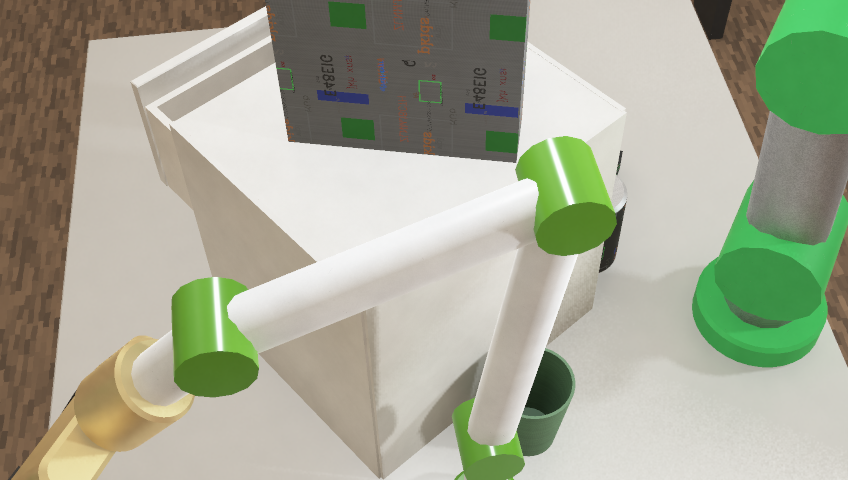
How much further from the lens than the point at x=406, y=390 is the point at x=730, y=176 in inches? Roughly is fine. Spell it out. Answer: Thirteen inches
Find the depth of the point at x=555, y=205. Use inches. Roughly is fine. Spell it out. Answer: Twenty-seven inches
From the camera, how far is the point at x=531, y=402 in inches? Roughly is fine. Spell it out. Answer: Forty-five inches
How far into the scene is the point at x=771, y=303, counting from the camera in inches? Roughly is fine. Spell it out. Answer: Forty-three inches
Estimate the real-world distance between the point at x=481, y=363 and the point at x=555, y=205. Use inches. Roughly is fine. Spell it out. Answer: Seventeen inches
